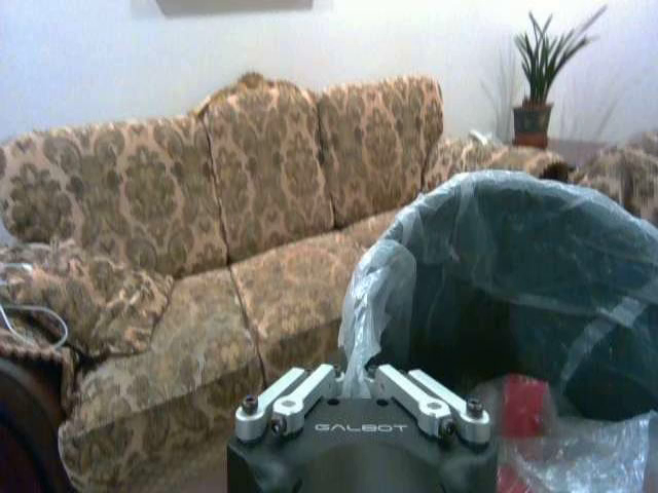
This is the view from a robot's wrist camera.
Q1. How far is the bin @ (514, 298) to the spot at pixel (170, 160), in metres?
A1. 1.45

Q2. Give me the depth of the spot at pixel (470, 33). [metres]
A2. 2.32

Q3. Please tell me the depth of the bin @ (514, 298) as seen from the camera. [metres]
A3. 0.27

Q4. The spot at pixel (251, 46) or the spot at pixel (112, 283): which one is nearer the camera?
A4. spot at pixel (112, 283)

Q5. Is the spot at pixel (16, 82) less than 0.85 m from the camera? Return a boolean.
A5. False

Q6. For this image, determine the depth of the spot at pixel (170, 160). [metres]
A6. 1.42

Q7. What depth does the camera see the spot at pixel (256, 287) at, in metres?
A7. 1.30

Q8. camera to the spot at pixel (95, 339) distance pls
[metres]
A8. 1.01

